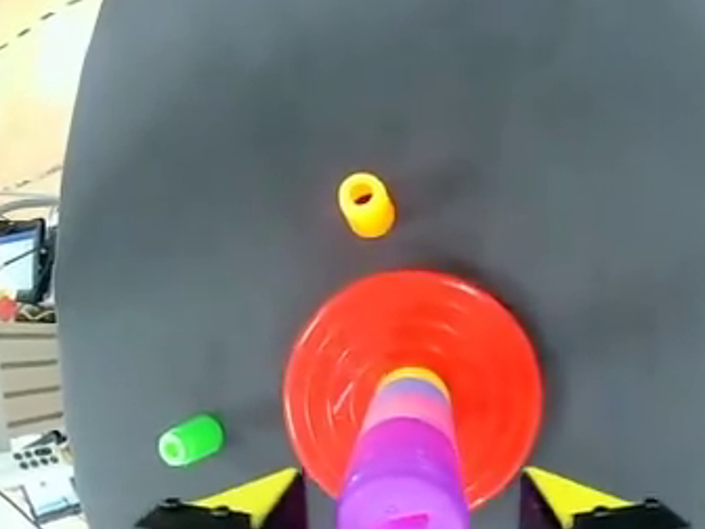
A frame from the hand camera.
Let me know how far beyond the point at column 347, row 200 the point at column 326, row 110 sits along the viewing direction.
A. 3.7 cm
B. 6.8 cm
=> B.
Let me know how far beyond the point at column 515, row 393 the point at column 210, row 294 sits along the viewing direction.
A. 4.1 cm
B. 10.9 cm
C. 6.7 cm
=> C.
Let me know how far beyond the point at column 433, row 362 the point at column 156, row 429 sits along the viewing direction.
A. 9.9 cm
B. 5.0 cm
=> B.
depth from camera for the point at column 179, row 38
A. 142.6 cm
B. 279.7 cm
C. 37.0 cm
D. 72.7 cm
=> C.
